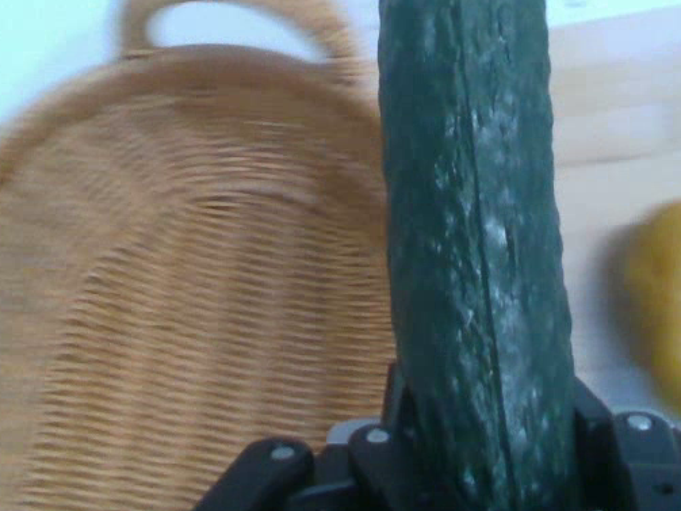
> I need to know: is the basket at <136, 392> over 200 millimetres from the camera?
Yes.
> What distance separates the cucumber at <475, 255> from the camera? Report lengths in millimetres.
141
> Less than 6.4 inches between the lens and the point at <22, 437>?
No.
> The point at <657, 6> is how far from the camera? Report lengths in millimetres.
387
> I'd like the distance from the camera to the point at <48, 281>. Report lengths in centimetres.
39
